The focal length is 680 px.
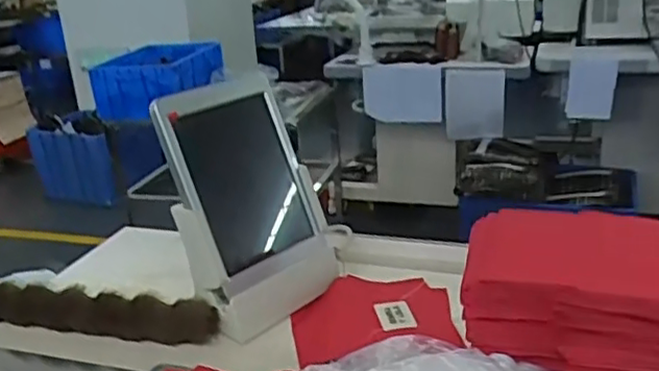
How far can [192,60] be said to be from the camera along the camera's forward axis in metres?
2.162

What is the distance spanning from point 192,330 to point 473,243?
0.944 ft

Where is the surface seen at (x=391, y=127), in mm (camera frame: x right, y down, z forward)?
(224, -209, 2462)

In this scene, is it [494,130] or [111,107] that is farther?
[494,130]

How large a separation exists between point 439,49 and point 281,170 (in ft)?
5.686

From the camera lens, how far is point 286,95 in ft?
7.413

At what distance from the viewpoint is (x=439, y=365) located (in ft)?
1.509

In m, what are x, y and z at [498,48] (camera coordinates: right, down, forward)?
(0.609, -0.492, 2.444)

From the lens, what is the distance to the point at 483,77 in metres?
2.376

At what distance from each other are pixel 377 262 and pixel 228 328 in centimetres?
21.9

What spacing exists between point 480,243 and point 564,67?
2133 millimetres

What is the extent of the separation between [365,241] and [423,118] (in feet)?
5.329

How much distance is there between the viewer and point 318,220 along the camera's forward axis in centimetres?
74.7

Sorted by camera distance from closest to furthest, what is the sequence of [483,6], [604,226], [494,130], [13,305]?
[604,226]
[13,305]
[483,6]
[494,130]

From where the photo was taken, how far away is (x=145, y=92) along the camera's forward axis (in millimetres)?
2221

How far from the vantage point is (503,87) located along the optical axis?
2466 mm

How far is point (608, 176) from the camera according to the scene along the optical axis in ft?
8.840

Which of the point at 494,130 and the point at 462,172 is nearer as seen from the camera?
the point at 462,172

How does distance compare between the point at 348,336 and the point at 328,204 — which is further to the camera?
the point at 328,204

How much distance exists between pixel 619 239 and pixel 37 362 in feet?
1.876

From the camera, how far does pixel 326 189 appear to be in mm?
2710

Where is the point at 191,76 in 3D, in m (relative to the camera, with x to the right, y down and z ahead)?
(-0.448, -0.353, 2.204)

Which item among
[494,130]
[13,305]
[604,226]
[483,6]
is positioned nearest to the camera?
[604,226]
